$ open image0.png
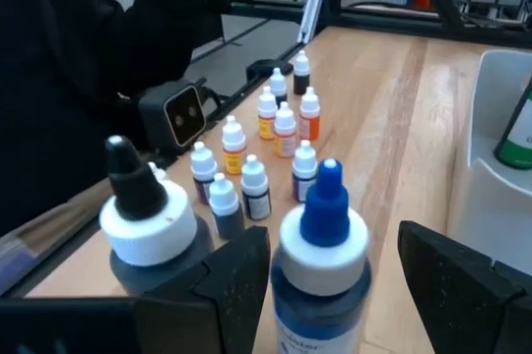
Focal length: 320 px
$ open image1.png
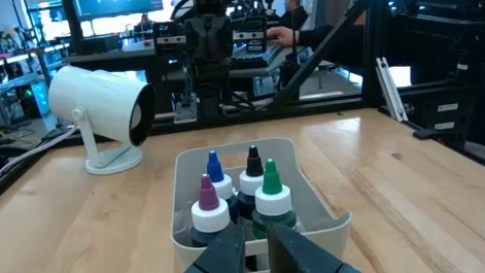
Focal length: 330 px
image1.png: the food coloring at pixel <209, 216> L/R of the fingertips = left
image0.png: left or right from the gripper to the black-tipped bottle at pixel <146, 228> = left
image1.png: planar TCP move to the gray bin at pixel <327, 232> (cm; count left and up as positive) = (-6.8, -7.1)
